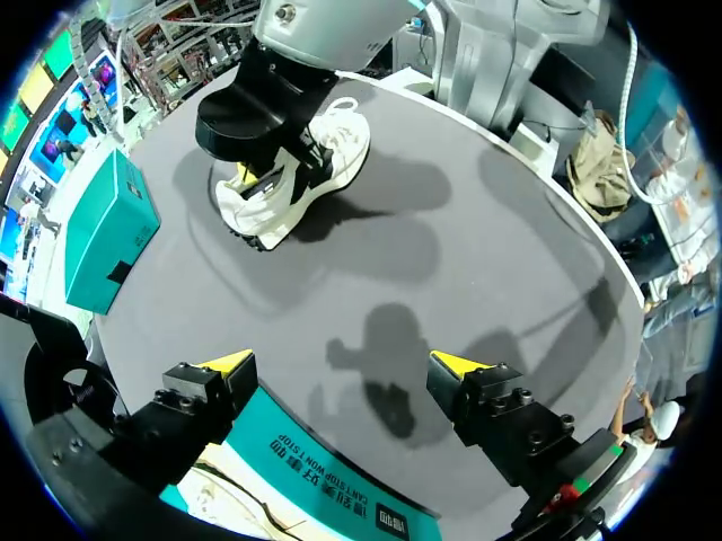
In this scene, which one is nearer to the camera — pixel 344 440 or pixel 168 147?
pixel 344 440

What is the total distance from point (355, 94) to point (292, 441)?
0.680m

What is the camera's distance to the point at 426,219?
34.6 cm

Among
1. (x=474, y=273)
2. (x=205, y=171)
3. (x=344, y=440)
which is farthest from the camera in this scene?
(x=205, y=171)

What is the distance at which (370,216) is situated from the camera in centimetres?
35.4

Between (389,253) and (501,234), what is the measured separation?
0.621 ft

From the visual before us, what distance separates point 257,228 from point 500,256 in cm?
35.8

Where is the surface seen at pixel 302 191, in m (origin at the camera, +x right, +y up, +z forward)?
(-0.072, 0.111, 0.320)

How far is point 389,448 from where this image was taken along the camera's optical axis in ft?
0.822

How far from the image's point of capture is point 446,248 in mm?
329

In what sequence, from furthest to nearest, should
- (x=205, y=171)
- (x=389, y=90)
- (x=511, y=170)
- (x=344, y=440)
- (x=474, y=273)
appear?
(x=389, y=90) > (x=205, y=171) > (x=511, y=170) > (x=474, y=273) > (x=344, y=440)

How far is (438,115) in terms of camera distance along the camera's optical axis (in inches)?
16.73

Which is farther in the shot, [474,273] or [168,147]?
[168,147]

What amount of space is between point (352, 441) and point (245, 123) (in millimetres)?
363

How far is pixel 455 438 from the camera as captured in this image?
245 mm

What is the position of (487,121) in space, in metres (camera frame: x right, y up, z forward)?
(0.470, 0.522, 0.619)

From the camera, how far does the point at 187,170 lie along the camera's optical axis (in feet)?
1.436

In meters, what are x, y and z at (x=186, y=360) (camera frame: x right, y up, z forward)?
(-0.278, -0.150, 0.305)

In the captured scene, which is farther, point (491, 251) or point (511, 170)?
point (511, 170)

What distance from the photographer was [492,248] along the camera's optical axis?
323 millimetres

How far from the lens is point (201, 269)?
13.83 inches

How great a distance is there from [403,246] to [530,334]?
0.793 ft

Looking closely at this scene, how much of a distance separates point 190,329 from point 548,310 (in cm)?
58.5
